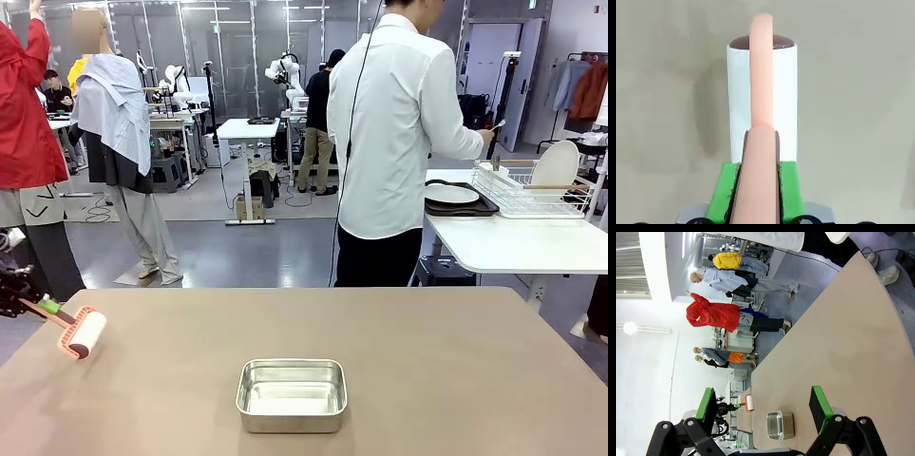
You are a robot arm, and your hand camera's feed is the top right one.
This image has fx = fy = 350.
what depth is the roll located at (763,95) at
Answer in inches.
7.0 in
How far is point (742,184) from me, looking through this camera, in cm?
13.3 cm
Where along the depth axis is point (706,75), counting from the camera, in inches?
9.9 in
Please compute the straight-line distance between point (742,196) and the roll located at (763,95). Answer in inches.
2.6 in
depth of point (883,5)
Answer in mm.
365 mm
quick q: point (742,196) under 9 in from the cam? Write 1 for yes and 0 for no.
1
